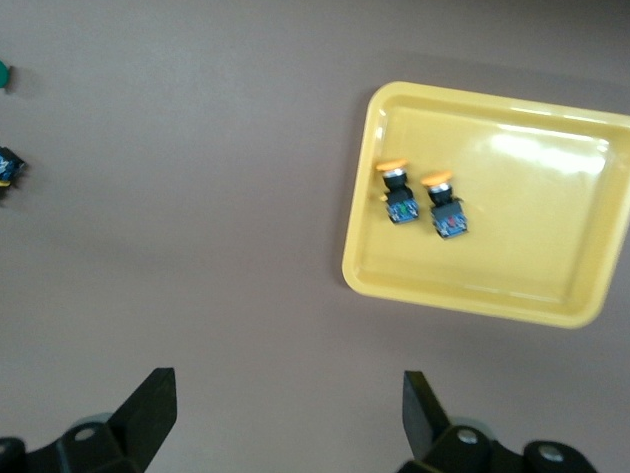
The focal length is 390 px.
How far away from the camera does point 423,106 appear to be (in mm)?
474

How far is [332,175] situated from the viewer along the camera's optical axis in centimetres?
50.6

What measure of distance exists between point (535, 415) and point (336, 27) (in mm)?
595

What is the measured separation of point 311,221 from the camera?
1.704 feet

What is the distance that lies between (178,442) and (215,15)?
24.19 inches

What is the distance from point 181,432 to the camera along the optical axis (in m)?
0.595

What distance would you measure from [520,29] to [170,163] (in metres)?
0.467

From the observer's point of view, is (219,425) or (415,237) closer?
(415,237)

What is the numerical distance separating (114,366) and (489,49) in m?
0.676

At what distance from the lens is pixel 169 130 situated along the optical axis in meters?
0.509

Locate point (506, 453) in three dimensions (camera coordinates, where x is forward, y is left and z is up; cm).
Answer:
(10.4, -5.3, -6.0)

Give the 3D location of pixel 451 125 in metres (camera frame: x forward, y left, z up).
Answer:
(0.484, -0.171, 0.140)

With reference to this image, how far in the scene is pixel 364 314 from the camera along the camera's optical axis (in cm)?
53.8

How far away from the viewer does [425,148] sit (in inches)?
19.35

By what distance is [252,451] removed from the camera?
59.2 cm

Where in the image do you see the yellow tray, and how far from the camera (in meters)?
(557, 226), 0.497 meters

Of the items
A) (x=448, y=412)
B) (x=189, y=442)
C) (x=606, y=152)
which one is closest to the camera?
(x=606, y=152)

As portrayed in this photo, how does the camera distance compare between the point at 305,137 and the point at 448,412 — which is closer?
the point at 305,137
